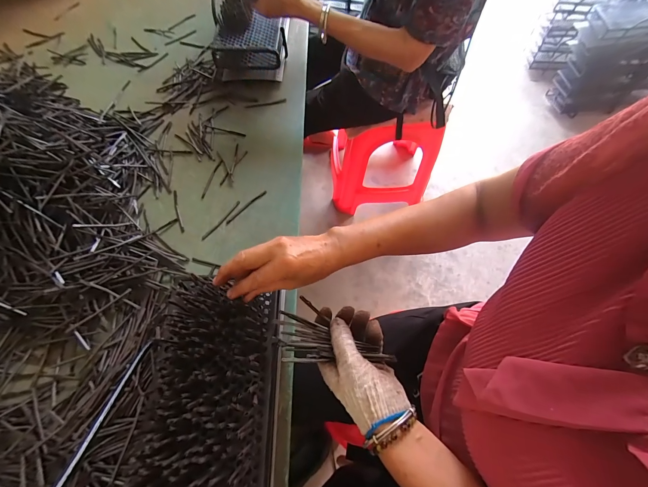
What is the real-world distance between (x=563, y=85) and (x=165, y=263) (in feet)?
6.760

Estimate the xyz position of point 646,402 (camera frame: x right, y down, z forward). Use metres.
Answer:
(0.192, 0.095, 0.171)

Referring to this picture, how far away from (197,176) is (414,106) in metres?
0.604

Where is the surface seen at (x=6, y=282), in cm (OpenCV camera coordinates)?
(-50.0, 6.2, 45.2)

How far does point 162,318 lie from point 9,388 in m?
0.225

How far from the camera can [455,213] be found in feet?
1.220

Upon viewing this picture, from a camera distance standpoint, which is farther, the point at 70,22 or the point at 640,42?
the point at 640,42

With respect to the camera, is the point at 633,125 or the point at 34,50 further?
the point at 34,50

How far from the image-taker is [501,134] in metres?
1.628

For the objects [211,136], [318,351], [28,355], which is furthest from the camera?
[211,136]

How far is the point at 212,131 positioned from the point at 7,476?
2.049ft

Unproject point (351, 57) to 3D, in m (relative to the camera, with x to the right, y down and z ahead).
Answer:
(0.079, -0.530, 0.818)

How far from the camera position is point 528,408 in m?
0.222

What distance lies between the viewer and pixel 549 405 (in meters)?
0.212

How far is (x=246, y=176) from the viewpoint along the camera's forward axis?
574 millimetres

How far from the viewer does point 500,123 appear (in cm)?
166.4

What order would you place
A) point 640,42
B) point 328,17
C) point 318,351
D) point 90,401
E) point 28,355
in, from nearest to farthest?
point 318,351
point 90,401
point 28,355
point 328,17
point 640,42

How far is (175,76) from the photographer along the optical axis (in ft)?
2.351

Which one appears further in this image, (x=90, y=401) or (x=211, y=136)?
(x=211, y=136)

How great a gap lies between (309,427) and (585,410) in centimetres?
84.0

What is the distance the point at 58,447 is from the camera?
36.8 centimetres

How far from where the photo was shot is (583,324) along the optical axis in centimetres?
20.5

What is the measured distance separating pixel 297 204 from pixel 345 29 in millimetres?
362
